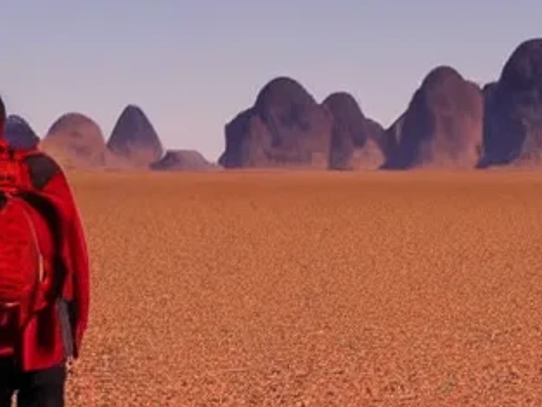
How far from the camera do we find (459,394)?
997 centimetres

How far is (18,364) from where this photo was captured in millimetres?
5031

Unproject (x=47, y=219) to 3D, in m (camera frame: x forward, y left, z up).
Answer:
(5.07, 0.76, -0.05)

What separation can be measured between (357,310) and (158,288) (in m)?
3.48

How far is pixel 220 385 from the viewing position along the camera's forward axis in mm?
10387

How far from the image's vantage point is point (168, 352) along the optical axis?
40.1 ft

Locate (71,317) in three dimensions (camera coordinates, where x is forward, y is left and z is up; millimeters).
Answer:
(5129, 691, -398)

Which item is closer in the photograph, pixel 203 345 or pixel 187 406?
pixel 187 406

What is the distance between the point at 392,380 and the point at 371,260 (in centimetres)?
1185

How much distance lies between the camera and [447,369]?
11.1 meters

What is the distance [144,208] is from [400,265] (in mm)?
18015

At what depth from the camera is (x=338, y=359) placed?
11710 mm

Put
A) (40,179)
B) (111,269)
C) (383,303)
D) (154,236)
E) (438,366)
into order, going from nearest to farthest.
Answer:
(40,179) < (438,366) < (383,303) < (111,269) < (154,236)

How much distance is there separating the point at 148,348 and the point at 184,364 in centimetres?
101

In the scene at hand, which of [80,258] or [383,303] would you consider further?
[383,303]

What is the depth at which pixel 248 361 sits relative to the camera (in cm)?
1165

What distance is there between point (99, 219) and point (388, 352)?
2217 cm

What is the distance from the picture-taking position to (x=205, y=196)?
1878 inches

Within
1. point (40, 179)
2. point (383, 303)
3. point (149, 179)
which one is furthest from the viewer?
point (149, 179)

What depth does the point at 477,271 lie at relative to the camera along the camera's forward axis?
20477 millimetres

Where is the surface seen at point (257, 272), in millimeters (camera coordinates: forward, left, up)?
(20235, 188, -952)

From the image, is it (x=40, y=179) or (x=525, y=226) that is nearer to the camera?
(x=40, y=179)

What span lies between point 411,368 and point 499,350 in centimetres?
128
